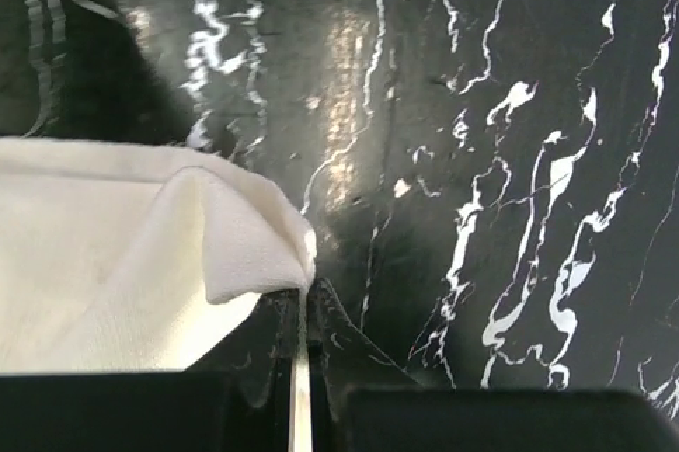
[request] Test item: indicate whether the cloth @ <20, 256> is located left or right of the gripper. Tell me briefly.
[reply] In the photo, the cloth @ <20, 256> is found to the left of the gripper.
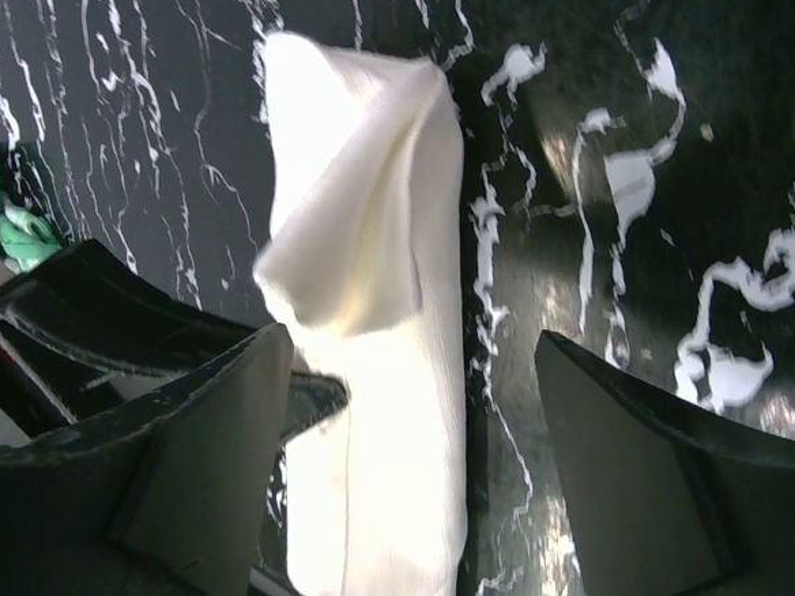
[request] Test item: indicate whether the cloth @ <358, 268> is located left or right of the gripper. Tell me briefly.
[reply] In the photo, the cloth @ <358, 268> is found to the left of the gripper.
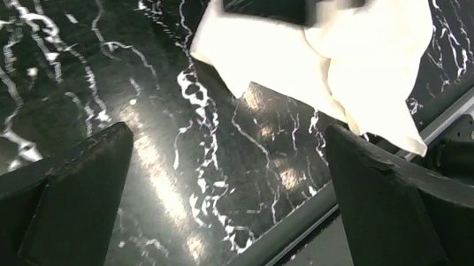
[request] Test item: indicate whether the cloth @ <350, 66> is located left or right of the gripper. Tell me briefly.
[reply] In the photo, the cloth @ <350, 66> is found to the right of the gripper.
